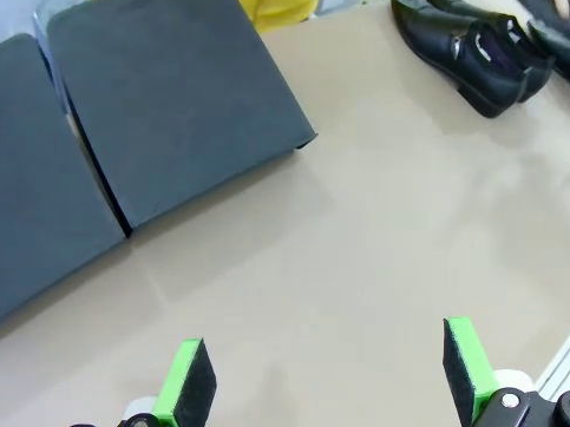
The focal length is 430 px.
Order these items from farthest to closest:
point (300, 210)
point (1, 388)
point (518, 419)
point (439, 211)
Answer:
point (439, 211), point (300, 210), point (1, 388), point (518, 419)

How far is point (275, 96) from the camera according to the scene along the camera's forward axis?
1.456 ft

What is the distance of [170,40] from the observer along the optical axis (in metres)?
0.416

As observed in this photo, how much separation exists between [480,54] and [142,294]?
21.60 inches

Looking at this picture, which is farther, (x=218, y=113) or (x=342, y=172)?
(x=342, y=172)

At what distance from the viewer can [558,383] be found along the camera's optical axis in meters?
0.593

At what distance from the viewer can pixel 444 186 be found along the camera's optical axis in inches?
21.07

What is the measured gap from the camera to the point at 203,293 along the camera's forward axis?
0.423 metres

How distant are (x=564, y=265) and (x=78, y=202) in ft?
2.038

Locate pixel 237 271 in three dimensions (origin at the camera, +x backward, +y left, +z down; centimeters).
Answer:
(-43.9, 4.9, 6.0)

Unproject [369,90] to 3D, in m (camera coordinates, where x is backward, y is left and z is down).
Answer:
(-0.574, -0.117, -0.173)

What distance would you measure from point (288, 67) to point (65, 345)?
17.23 inches

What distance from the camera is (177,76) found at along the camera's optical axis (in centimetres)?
41.3

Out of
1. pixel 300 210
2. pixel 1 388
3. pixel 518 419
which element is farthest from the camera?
pixel 300 210

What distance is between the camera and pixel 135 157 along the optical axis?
1.262 feet

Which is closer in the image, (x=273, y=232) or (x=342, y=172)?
(x=273, y=232)

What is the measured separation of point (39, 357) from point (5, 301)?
77 mm

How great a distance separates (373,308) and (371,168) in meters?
0.176

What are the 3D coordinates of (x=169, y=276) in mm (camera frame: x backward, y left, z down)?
(-423, 118, 63)

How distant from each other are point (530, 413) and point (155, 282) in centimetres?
38.5

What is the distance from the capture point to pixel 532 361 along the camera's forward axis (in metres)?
0.460

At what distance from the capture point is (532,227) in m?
0.542
